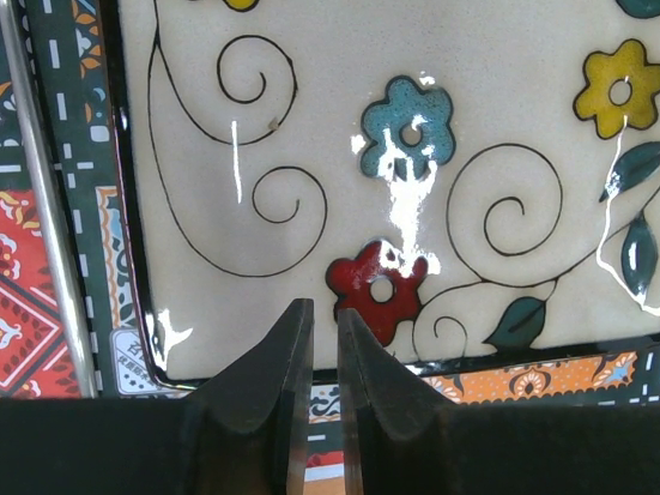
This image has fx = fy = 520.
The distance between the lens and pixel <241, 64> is 16.4 cm.
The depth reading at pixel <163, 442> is 3.3 cm.
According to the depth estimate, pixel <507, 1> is 17.3 cm from the camera.
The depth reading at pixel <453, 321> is 19.8 cm.
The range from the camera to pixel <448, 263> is 19.4 cm.
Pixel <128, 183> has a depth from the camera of 16.6 cm.
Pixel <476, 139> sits 18.5 cm from the camera.
